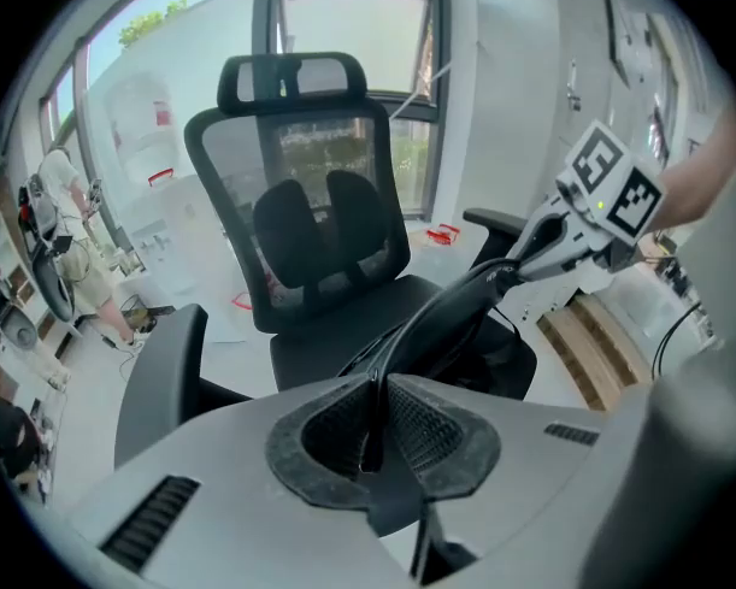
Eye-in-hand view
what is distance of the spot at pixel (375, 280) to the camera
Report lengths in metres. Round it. The depth is 0.55 m.
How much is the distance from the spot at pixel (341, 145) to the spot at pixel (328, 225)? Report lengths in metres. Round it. Roughly 0.22 m in a straight line.
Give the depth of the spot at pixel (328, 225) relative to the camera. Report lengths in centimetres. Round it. Somewhere near 41 cm.
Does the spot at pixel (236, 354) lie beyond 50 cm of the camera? yep
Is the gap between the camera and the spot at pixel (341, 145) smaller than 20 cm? nope
